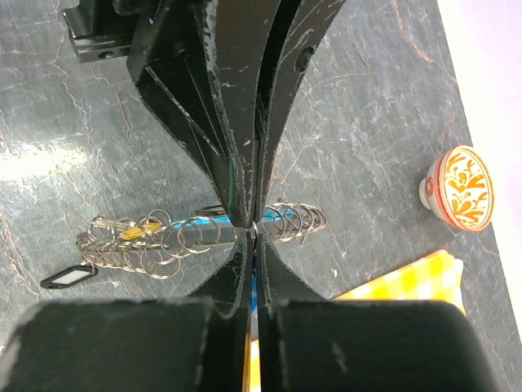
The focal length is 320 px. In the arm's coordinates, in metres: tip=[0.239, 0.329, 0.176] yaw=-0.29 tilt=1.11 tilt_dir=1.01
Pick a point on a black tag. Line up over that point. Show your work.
Black tag: at (75, 273)
Spot straight below the gripper: (172, 247)
Error right in the image ≈ -0.076 m
Error up in the image ≈ -0.022 m
Image right, in the arm's axes = (cos(yaw), sin(yaw)) = (cos(-0.29), sin(-0.29)) = (0.958, -0.286)
Image up, in the arm's axes = (-sin(yaw), cos(yaw)) = (0.286, 0.958)
Move = error right × image right + error up × image up = -0.076 × (0.958, -0.286) + (-0.022) × (0.286, 0.958) = (-0.079, 0.001) m
New position = tip + move = (0.239, 0.329) + (-0.079, 0.001) = (0.160, 0.330) m
Distance to move = √((-0.079)² + 0.001²) = 0.079 m
Already lined up (within 0.02 m)? 0.079 ≥ 0.02, so no
